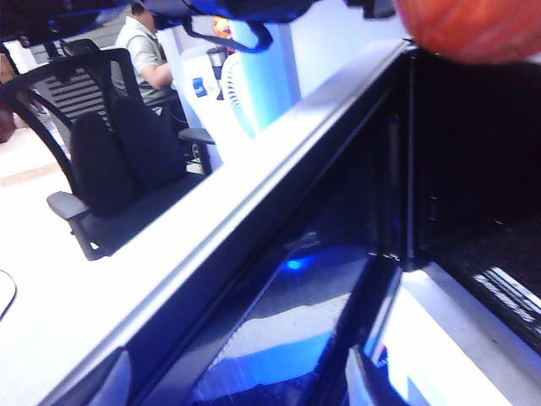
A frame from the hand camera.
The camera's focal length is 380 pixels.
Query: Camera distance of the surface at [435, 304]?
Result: 399 mm from the camera.
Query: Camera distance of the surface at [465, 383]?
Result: 347 mm from the camera.
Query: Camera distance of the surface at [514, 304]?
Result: 341 mm from the camera.
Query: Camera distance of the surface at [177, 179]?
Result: 1061 mm from the camera.
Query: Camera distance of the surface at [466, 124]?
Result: 332 mm from the camera.
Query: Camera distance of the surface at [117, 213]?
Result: 967 mm from the camera.
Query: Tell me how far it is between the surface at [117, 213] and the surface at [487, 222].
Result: Roughly 832 mm in a straight line.
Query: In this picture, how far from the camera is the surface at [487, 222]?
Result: About 419 mm.
